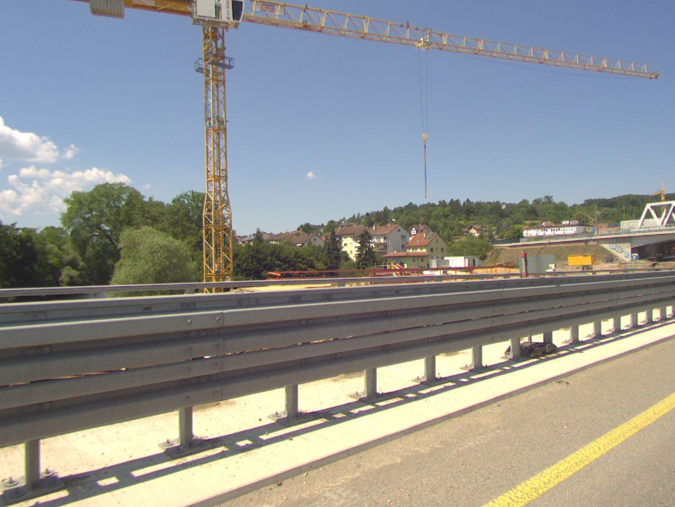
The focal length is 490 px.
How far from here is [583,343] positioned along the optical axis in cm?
813

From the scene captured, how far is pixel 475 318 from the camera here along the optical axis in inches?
228

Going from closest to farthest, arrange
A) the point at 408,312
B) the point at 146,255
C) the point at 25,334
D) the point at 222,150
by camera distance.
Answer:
the point at 408,312, the point at 25,334, the point at 222,150, the point at 146,255

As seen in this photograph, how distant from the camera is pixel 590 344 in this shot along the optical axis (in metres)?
8.09

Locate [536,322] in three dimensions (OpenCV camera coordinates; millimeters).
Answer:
(2740, 915, 6870)

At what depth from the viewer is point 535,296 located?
693 cm

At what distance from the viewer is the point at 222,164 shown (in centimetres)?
4716

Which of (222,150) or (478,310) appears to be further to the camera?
(222,150)

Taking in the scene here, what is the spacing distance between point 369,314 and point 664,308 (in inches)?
401

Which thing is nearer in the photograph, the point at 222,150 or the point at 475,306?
the point at 475,306

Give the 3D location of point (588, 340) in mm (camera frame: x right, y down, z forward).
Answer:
(4201, 1392, 8342)

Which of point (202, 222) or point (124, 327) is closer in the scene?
point (202, 222)

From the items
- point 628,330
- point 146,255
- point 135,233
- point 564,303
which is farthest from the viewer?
point 135,233

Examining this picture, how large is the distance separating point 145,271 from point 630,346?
218ft

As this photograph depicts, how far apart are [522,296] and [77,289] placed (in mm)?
5367

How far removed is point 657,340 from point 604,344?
139cm

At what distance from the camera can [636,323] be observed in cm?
1041

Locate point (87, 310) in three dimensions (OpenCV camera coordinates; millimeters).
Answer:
(-1631, 354, 3172)

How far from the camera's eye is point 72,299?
3.07 meters

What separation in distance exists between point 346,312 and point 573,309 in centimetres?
470

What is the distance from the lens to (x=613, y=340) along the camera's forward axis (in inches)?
336

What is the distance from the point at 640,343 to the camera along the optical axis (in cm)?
818

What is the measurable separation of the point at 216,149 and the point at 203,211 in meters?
5.80
